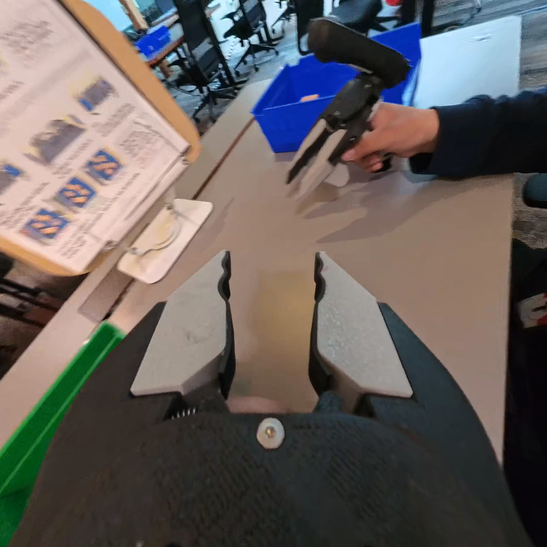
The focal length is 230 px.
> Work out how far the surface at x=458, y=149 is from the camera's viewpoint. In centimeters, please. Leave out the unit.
30.1
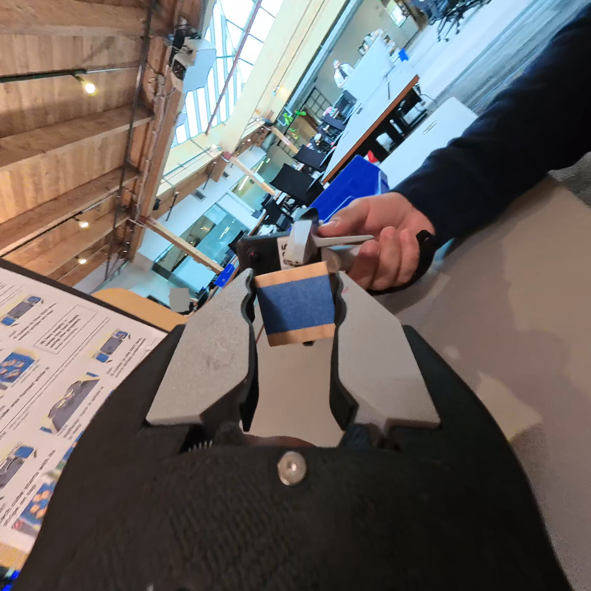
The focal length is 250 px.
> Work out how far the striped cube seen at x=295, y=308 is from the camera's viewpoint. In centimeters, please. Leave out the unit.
12.5
